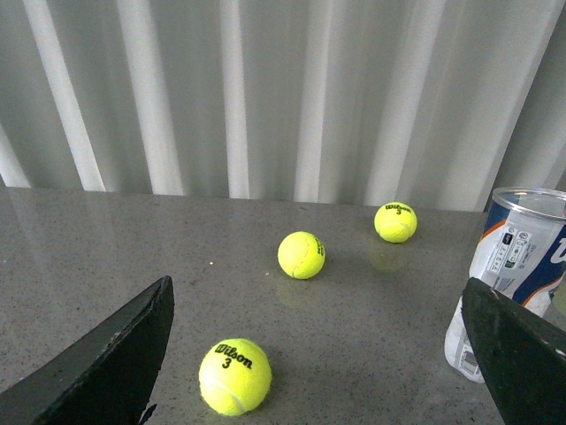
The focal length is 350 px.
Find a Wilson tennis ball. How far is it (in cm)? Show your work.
Location: (234, 375)
Edges: (198, 377), (271, 377)
Size in the image = 271 - 198 = 73 px
True size ~ 6.8 cm
Distance from the camera = focal length * true size / size in the image = 350 * 6.8 / 73 = 32.6 cm
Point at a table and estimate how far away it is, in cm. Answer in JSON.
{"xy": [105, 248], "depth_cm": 55.0}
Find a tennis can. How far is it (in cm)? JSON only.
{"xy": [513, 265], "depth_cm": 30.7}
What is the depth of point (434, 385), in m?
0.38
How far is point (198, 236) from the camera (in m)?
0.59
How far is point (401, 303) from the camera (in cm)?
48.1
